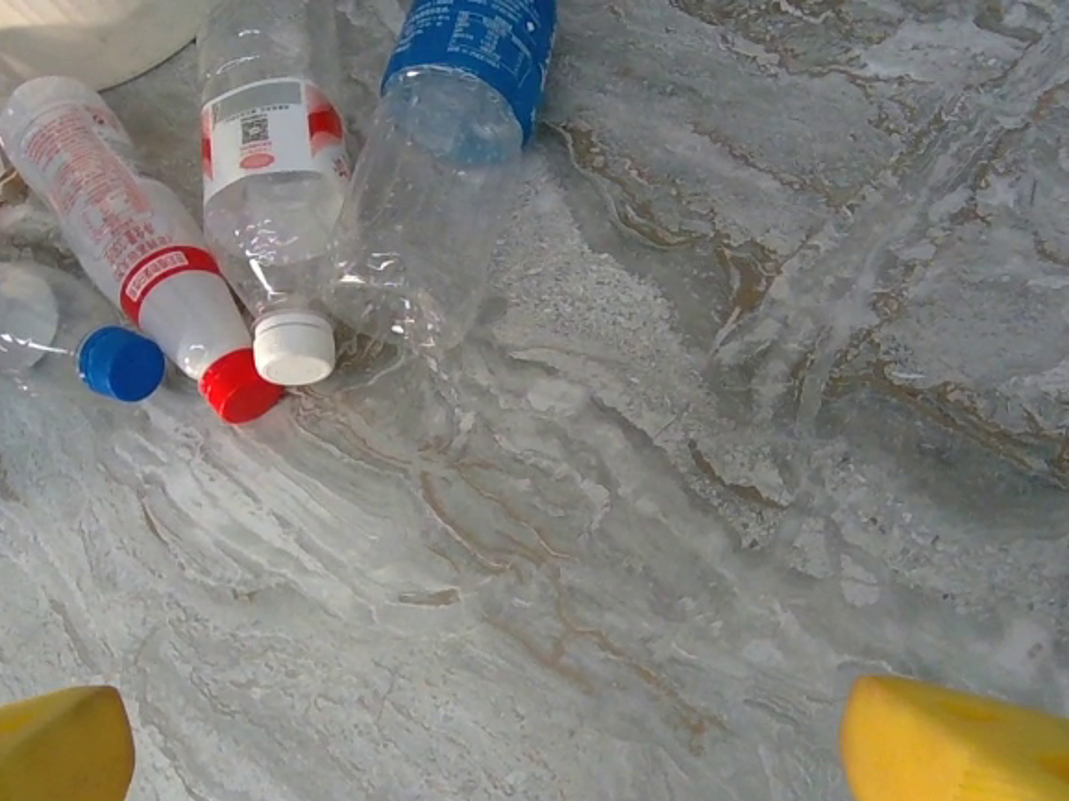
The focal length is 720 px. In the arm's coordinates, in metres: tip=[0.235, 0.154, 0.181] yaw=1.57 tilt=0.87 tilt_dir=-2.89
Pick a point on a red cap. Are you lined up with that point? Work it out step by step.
Red cap: at (237, 385)
Going straight down, the gripper lands at: (627, 730)
Error right in the image ≈ -0.144 m
Error up in the image ≈ 0.136 m
Image right, in the arm's axes = (cos(yaw), sin(yaw)) = (cos(1.57), sin(1.57)) = (0.001, 1.000)
Image up, in the arm's axes = (-sin(yaw), cos(yaw)) = (-1.000, 0.001)
Move = error right · image right + error up · image up = -0.144 · (0.001, 1.000) + 0.136 · (-1.000, 0.001) = (-0.136, -0.144) m
New position = tip + move = (0.235, 0.154) + (-0.136, -0.144) = (0.099, 0.010) m
Length of the move = √((-0.136)² + (-0.144)²) = 0.198 m
Lined up (within 0.02 m)? 0.198 ≥ 0.02, so no
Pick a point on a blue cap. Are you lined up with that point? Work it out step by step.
Blue cap: at (121, 363)
Going straight down, the gripper lands at: (627, 730)
Error right in the image ≈ -0.192 m
Error up in the image ≈ 0.147 m
Image right, in the arm's axes = (cos(yaw), sin(yaw)) = (cos(1.57), sin(1.57)) = (0.001, 1.000)
Image up, in the arm's axes = (-sin(yaw), cos(yaw)) = (-1.000, 0.001)
Move = error right · image right + error up · image up = -0.192 · (0.001, 1.000) + 0.147 · (-1.000, 0.001) = (-0.147, -0.192) m
New position = tip + move = (0.235, 0.154) + (-0.147, -0.192) = (0.088, -0.038) m
Length of the move = √((-0.147)² + (-0.192)²) = 0.242 m
Lined up (within 0.02 m)? 0.242 ≥ 0.02, so no
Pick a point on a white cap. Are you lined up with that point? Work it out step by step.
White cap: at (293, 345)
Going straight down, the gripper lands at: (627, 730)
Error right in the image ≈ -0.112 m
Error up in the image ≈ 0.143 m
Image right, in the arm's axes = (cos(yaw), sin(yaw)) = (cos(1.57), sin(1.57)) = (0.001, 1.000)
Image up, in the arm's axes = (-sin(yaw), cos(yaw)) = (-1.000, 0.001)
Move = error right · image right + error up · image up = -0.112 · (0.001, 1.000) + 0.143 · (-1.000, 0.001) = (-0.143, -0.112) m
New position = tip + move = (0.235, 0.154) + (-0.143, -0.112) = (0.092, 0.042) m
Length of the move = √((-0.143)² + (-0.112)²) = 0.182 m
Lined up (within 0.02 m)? 0.182 ≥ 0.02, so no
